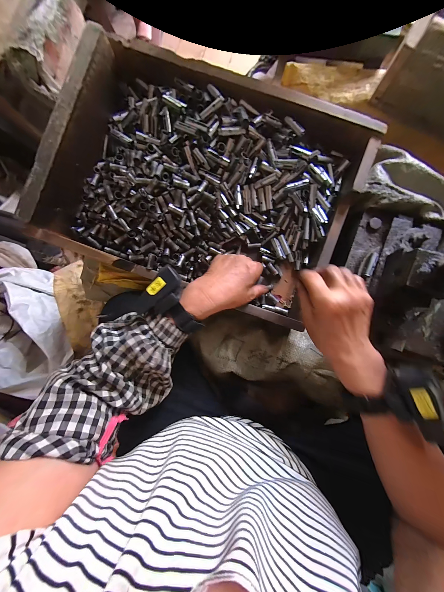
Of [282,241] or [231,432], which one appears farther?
[282,241]

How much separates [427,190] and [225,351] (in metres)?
0.438

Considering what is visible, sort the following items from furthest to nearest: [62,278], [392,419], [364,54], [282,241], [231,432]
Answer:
[62,278], [364,54], [282,241], [231,432], [392,419]

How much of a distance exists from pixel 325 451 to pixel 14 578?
589 millimetres

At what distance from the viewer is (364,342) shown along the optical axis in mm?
246

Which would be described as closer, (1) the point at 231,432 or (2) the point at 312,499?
(2) the point at 312,499

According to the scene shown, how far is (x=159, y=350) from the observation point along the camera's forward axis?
10.56 inches

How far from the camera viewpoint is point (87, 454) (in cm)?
20.7

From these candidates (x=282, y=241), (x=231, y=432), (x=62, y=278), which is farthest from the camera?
(x=62, y=278)

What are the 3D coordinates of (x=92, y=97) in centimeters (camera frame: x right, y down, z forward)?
(-19.9, -30.4, 30.9)

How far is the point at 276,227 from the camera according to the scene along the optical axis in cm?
36.5

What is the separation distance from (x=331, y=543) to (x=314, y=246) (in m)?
0.371

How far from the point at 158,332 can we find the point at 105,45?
0.432 meters

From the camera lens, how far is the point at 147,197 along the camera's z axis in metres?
0.305

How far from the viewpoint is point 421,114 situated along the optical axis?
0.378 m

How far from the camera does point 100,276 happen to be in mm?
398

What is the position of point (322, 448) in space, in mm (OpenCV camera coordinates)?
(258, 392, 516)

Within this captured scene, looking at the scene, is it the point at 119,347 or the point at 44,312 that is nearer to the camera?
the point at 119,347

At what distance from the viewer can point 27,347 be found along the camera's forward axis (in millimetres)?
669

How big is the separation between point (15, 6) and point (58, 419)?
0.936 meters

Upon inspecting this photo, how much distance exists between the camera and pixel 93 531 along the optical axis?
0.159 m

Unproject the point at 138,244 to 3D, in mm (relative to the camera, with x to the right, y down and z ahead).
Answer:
(-137, -83, 328)

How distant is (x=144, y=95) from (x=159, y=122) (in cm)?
7.1
